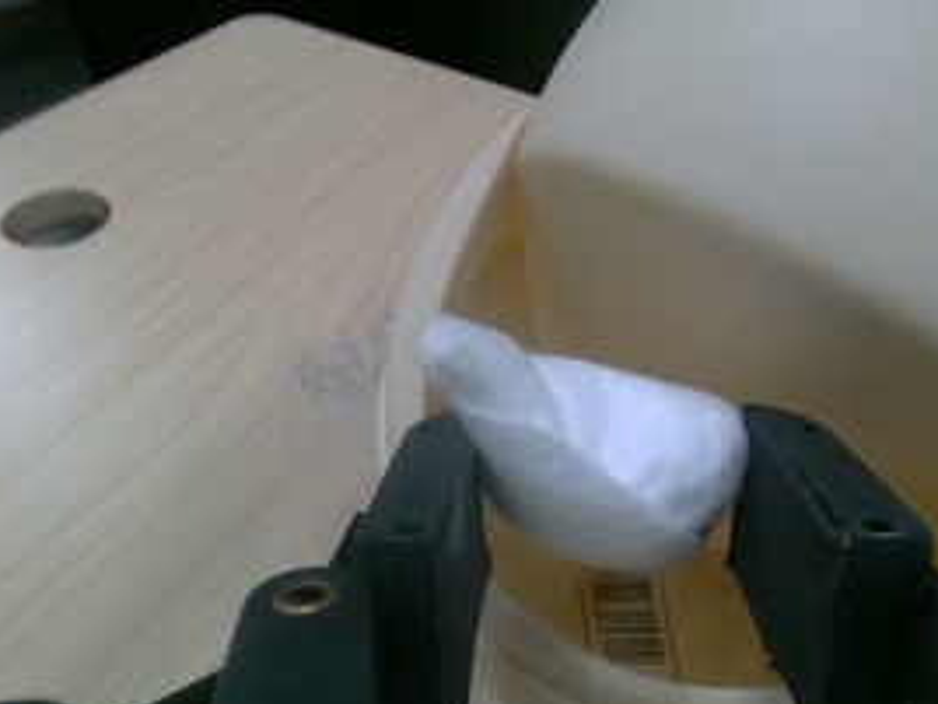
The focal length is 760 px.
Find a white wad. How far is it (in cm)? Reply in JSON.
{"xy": [593, 443], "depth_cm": 9.4}
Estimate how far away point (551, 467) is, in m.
0.093
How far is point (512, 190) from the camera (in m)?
0.133
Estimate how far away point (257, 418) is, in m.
0.307
